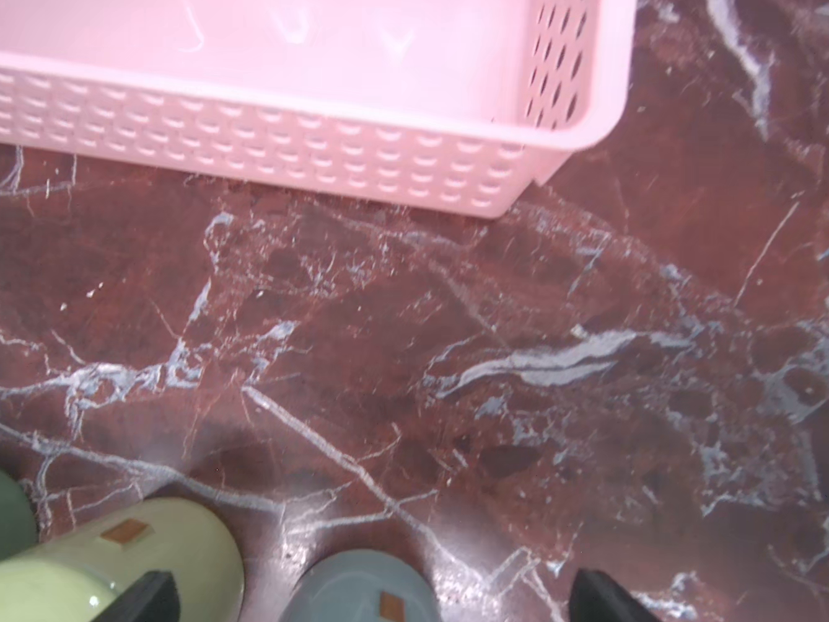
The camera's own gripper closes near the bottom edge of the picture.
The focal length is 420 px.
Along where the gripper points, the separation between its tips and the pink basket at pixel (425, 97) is 19 centimetres.
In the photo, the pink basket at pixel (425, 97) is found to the right of the gripper.
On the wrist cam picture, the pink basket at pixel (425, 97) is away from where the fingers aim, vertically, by 10 centimetres up.
